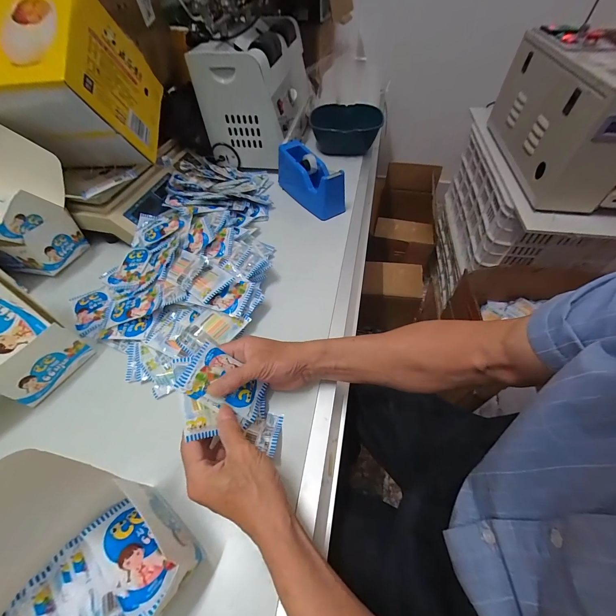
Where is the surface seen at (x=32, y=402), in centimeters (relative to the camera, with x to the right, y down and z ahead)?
(-38.9, 13.4, 40.1)

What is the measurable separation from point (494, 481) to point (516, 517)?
0.094 feet

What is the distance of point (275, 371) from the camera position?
13.51 inches

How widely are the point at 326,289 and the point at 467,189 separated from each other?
0.911 meters

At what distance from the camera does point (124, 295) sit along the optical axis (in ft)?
1.673

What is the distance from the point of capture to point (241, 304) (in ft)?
1.476

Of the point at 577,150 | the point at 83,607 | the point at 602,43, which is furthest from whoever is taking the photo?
the point at 602,43

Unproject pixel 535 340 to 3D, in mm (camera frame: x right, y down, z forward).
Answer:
(219, 32, 273)

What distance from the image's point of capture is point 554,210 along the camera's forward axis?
28.31 inches

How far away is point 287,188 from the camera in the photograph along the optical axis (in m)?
0.752

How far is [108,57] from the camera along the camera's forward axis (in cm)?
47.5

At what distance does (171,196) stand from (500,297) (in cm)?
108.2

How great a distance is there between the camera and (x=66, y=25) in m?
0.411

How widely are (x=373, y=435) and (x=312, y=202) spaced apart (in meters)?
0.515

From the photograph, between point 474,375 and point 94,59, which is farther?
point 94,59

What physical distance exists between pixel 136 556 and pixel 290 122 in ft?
2.945

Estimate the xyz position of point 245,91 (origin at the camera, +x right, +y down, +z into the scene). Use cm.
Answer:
(-14.3, -49.6, 64.8)

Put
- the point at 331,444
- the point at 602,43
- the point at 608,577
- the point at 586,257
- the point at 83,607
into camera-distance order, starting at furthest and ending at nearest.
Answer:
the point at 586,257 → the point at 602,43 → the point at 331,444 → the point at 83,607 → the point at 608,577

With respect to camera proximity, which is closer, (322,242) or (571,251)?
(322,242)

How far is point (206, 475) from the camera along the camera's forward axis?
0.906 ft

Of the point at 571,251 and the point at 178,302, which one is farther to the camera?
the point at 571,251

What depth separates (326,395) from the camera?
40.0 centimetres

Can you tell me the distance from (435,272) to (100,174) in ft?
4.441
